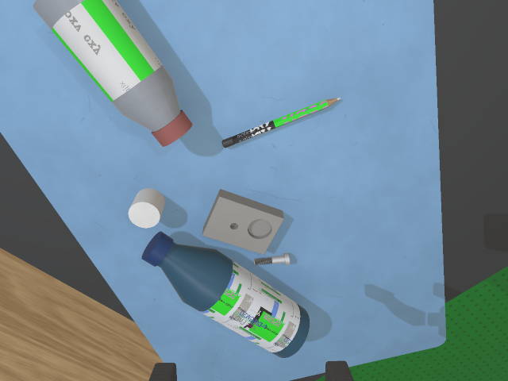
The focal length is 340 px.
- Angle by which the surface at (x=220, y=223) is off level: 0 deg
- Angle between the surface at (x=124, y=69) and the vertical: 74 deg
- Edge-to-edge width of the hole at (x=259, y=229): 2.3 cm
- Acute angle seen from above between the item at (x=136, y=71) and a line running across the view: 58 deg
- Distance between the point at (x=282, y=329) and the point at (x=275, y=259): 7.0 cm
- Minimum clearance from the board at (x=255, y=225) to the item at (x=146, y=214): 4.3 cm
